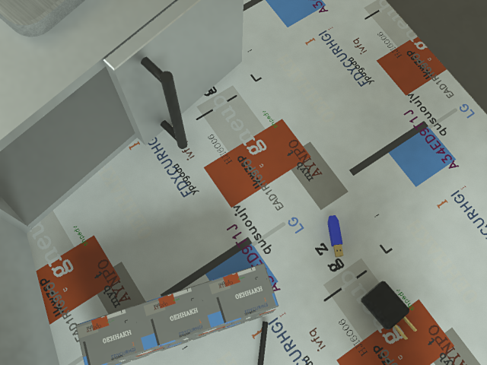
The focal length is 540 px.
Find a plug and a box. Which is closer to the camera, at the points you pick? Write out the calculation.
Plug: at (335, 235), depth ≈ 56.0 cm
Box: at (177, 318), depth ≈ 45.6 cm
Compare the depths: 45.6 < 56.0
Answer: box
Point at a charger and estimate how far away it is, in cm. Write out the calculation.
Position in the image: (386, 307)
Opposite edges: (380, 322), (402, 302)
Span in pixels = √((402 − 380)² + (322 − 302)²) = 30 px
Physical span ≈ 3.0 cm
Depth = focal length × physical span / span in pixels = 540 × 3.0 / 30 = 54.0 cm
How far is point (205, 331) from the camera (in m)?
0.46
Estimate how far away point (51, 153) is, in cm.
58.1
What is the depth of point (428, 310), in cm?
54.8
